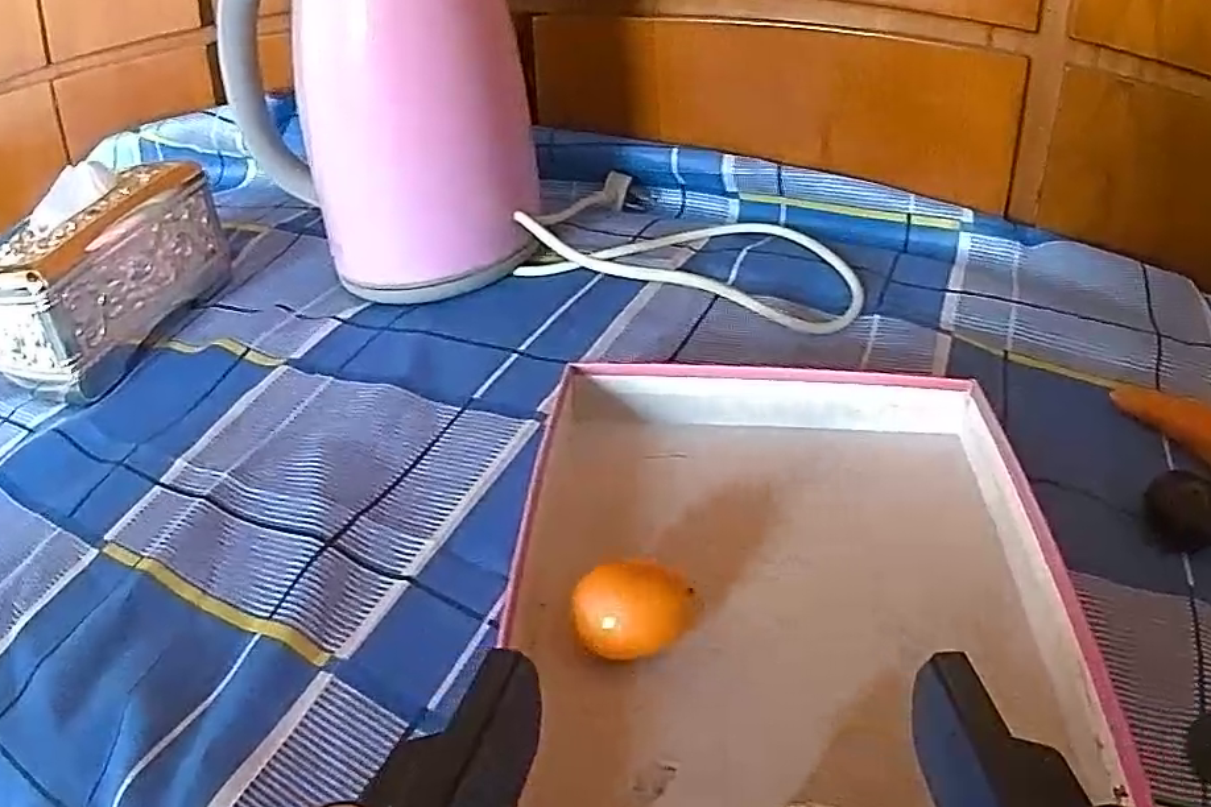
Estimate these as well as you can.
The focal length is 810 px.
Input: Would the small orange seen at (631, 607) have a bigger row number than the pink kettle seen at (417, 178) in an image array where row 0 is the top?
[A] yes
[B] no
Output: A
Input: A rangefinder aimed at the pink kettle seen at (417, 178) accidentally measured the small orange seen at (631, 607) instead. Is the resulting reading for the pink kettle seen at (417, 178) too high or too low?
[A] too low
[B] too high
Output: A
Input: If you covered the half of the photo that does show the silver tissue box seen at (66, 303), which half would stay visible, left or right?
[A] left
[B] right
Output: B
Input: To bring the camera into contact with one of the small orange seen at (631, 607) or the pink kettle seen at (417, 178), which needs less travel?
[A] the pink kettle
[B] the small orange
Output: B
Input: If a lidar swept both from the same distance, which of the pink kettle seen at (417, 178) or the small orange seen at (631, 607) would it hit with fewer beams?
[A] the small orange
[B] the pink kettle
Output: A
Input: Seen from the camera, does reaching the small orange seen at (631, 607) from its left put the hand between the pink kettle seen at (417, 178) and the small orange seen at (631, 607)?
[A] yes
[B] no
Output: A
